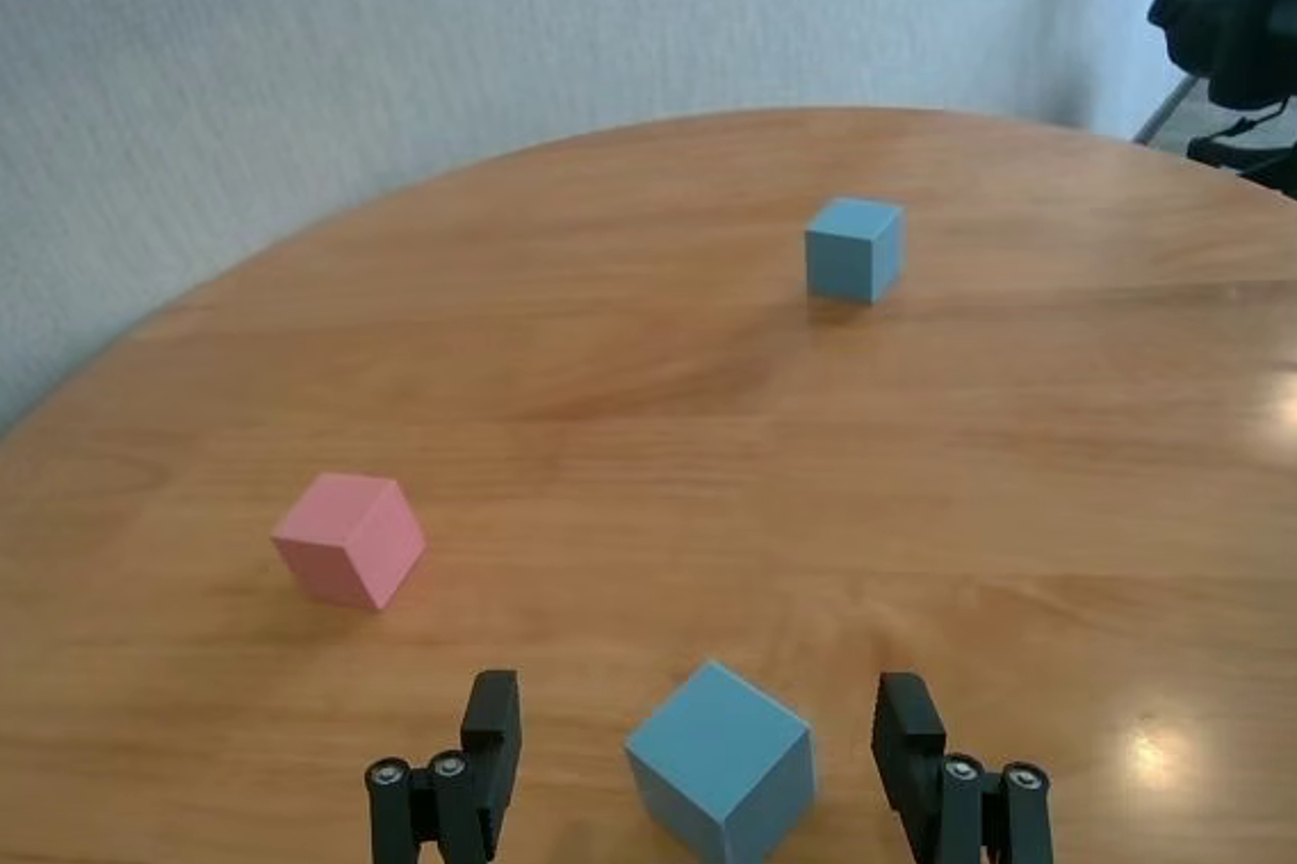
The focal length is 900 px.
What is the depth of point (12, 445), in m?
0.406
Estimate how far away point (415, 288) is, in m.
0.452
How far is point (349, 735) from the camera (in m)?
0.251
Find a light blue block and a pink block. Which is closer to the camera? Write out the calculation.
Light blue block: at (719, 762), depth ≈ 19.1 cm
Pink block: at (349, 539), depth ≈ 26.9 cm
Compare the depths: 19.1 < 26.9
Answer: light blue block
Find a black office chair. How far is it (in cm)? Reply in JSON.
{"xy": [1268, 33], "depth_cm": 131.8}
